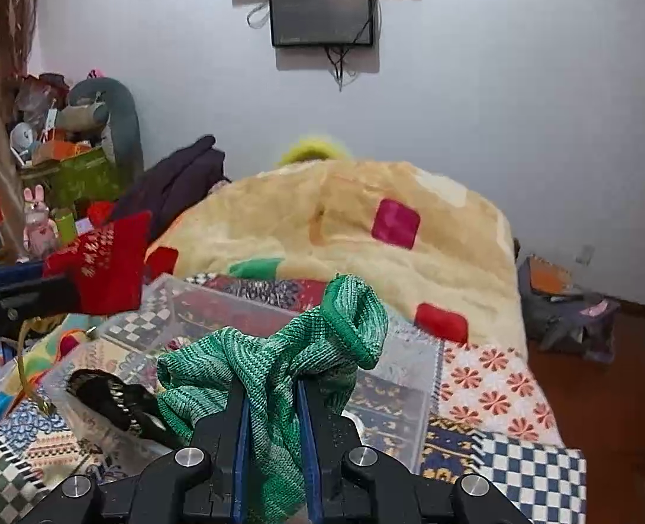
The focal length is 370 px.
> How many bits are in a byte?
Eight bits.
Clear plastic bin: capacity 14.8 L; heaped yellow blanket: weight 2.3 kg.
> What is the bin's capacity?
The clear plastic bin's capacity is 14.8 L.
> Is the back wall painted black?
No, it's pale.
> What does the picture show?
A black gripper holds a green and white knitted item above a clear plastic bin on a bed covered with patterned fabric, with a heaped yellow blanket behind.
> Is the patterned quilt at (505,398) in front of the green knitted cloth at (280,356), as seen from the camera? Return a boolean.
False
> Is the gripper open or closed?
Partly open, with cloth between its jaws.
